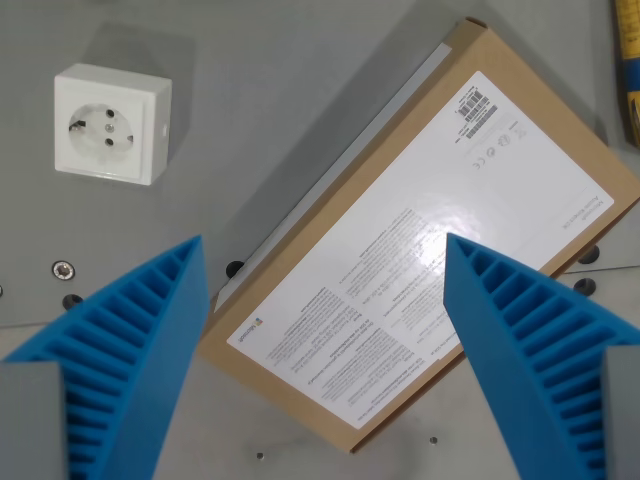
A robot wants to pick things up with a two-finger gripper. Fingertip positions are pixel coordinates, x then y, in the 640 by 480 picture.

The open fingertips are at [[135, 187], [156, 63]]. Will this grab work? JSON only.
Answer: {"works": true}

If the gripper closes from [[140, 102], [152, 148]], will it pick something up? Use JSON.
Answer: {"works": false, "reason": "too_narrow"}

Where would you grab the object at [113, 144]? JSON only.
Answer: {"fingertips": [[51, 110], [180, 134]]}

